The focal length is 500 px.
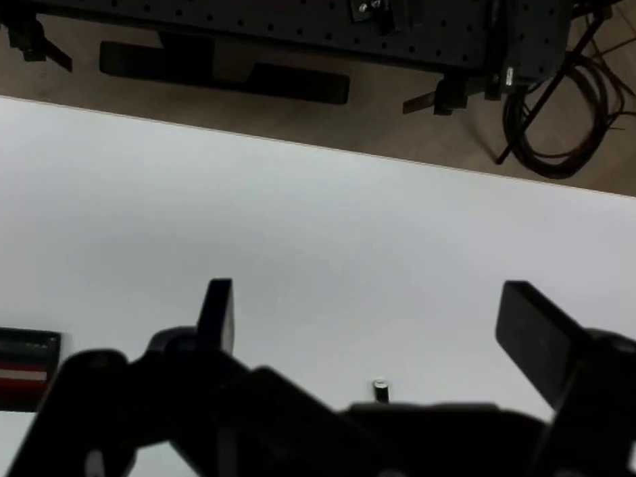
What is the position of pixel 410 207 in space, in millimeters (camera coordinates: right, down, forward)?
(107, -36, 592)

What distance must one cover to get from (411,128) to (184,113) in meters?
0.597

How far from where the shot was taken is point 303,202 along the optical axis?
0.563m

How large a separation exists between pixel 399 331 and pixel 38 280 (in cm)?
41.7

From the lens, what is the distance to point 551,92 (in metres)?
1.357

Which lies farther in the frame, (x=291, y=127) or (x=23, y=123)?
(x=291, y=127)

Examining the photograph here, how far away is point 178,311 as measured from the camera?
550mm

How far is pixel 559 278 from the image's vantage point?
650 mm

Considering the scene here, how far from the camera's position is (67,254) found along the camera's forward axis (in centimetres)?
51.3

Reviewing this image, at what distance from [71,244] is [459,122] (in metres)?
1.133

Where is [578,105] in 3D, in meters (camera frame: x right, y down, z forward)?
(0.723, -0.372, 1.458)

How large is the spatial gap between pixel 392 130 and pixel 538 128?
1.399 ft

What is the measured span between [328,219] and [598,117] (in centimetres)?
122.9

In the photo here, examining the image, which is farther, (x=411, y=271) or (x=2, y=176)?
(x=411, y=271)

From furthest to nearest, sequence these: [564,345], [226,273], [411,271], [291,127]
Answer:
[291,127] > [411,271] > [226,273] > [564,345]

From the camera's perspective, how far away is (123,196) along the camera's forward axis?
517 mm

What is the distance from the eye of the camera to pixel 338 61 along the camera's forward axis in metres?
1.278

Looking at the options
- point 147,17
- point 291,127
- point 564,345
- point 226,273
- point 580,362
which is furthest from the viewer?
point 291,127

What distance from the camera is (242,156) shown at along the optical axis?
53.9 centimetres

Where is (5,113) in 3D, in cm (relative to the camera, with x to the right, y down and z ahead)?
(-31.6, -12.6, 47.8)

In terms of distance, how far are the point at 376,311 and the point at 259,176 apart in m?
0.214

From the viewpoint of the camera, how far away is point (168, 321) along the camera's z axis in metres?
0.549

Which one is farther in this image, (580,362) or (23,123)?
(23,123)
